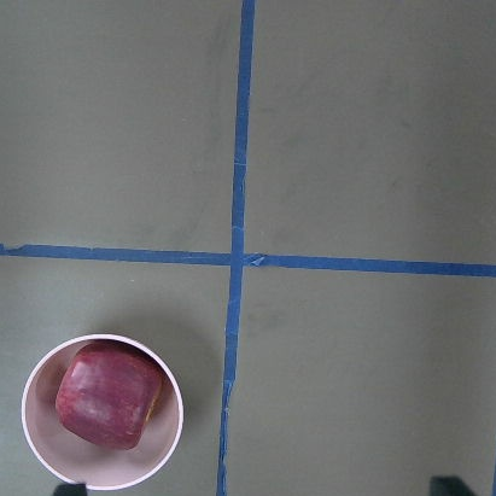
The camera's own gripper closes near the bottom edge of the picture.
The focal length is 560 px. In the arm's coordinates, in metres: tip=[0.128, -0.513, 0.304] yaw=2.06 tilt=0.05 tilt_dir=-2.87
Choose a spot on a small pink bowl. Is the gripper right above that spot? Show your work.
Small pink bowl: pixel (70, 457)
Where the gripper would land: (227, 342)
Gap right in the picture ≈ -0.125 m
Gap up in the picture ≈ -0.083 m
Picture right, in the arm's axes = (cos(yaw), sin(yaw)) = (cos(2.06), sin(2.06)) = (-0.470, 0.883)
Picture up, in the arm's axes = (-sin(yaw), cos(yaw)) = (-0.883, -0.470)
Move = gap right * picture right + gap up * picture up = -0.125 * (-0.470, 0.883) + (-0.083) * (-0.883, -0.470) = (0.132, -0.071) m
New position = tip + move = (0.128, -0.513) + (0.132, -0.071) = (0.260, -0.584) m
Length of the move = sqrt(0.132^2 + (-0.071)^2) = 0.150 m
Lined up (within 0.02 m)? 0.150 >= 0.02, so no
